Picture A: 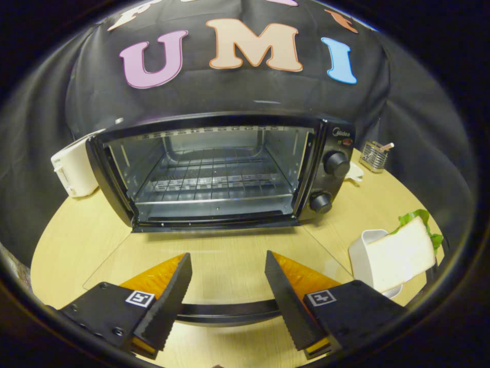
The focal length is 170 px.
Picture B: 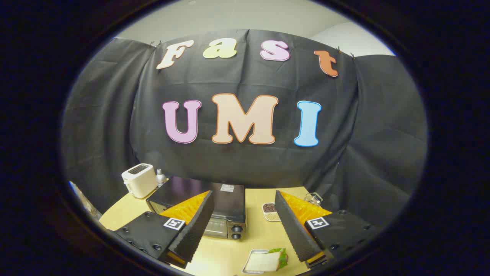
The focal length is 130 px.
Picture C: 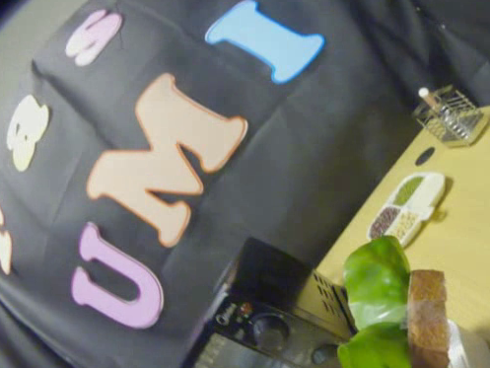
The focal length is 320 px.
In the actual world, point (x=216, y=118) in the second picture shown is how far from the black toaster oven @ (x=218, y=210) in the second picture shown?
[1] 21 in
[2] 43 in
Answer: [1] 21 in
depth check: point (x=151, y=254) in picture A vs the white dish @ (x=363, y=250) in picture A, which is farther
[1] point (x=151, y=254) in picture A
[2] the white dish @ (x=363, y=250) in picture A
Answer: [1] point (x=151, y=254) in picture A
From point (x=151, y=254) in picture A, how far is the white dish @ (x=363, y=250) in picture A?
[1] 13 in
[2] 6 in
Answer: [1] 13 in
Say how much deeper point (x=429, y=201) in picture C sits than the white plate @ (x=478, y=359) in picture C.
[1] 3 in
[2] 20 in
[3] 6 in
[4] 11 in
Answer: [4] 11 in
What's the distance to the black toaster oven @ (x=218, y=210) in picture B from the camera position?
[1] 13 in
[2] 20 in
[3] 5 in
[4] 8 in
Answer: [1] 13 in
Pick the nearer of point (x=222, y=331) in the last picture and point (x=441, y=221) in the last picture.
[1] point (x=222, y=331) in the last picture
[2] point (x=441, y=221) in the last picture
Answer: [1] point (x=222, y=331) in the last picture
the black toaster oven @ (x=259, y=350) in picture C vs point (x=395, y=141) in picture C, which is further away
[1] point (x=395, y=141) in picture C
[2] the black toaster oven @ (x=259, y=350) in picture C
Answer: [1] point (x=395, y=141) in picture C
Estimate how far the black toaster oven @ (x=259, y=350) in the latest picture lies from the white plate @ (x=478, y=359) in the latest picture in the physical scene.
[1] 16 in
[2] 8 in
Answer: [2] 8 in
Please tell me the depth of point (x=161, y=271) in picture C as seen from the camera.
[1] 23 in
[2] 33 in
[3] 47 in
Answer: [2] 33 in
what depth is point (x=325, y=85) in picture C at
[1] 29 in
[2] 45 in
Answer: [1] 29 in
